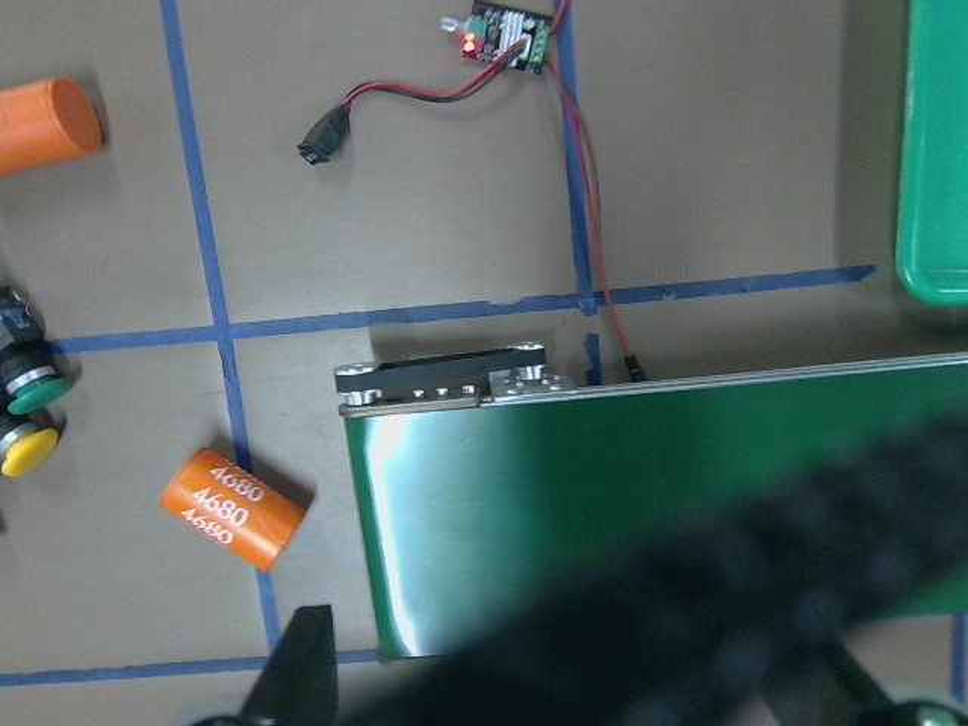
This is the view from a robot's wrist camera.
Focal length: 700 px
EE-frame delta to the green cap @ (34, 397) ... Left by 0.30 metres, up by 0.01 metres, forward by 0.29 metres.
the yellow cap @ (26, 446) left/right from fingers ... Left by 0.31 metres.
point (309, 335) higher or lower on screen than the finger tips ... Higher.
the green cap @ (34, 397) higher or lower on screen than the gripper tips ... Higher.
